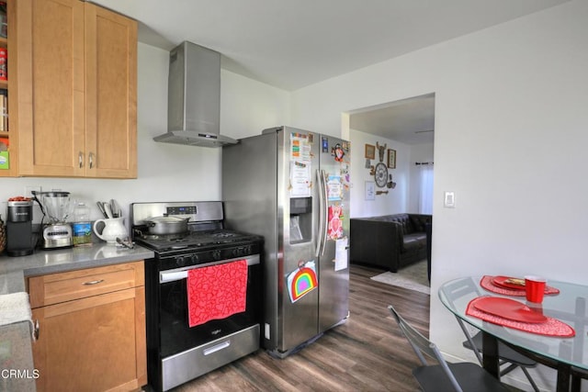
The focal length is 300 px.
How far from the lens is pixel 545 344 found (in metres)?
1.11

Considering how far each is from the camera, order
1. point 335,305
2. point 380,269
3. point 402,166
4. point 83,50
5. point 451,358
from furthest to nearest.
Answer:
point 402,166 > point 380,269 > point 335,305 > point 451,358 > point 83,50

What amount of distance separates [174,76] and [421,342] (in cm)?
252

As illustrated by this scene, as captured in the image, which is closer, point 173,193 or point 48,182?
point 48,182

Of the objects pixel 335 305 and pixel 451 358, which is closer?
pixel 451 358

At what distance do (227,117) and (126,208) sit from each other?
127 centimetres

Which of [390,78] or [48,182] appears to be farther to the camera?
[390,78]

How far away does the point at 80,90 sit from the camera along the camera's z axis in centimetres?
186

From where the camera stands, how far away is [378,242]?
4973 millimetres

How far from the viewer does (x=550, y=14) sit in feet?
6.21

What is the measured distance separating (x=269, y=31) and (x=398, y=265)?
394cm

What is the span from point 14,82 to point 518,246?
129 inches

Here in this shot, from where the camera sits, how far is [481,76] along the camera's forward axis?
7.08ft

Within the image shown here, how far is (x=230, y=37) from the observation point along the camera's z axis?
7.55 ft

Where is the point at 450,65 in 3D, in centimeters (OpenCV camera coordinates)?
(121, -101, 231)

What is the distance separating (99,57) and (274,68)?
4.78 feet

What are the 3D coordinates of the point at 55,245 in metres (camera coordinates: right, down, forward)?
(-1.54, 0.32, 1.92)

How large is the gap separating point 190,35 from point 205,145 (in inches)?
34.9

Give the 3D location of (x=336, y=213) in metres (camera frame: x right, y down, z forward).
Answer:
(0.39, 0.16, 2.74)

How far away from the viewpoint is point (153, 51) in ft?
8.17

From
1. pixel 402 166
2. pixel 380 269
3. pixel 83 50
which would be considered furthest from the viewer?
pixel 402 166

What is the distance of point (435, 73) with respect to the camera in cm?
239

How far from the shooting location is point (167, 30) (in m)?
2.22
